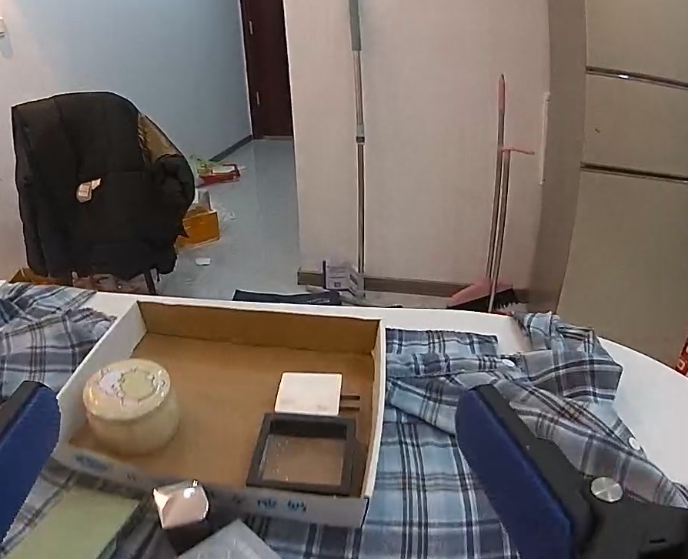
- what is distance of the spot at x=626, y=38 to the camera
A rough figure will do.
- Approx. 91 cm
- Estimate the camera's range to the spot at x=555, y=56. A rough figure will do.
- Approx. 129 cm
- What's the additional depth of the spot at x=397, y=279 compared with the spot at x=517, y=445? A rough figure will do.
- Approx. 181 cm
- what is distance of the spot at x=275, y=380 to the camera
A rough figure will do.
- Approx. 40 cm
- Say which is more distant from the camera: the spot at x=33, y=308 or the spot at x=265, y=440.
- The spot at x=33, y=308
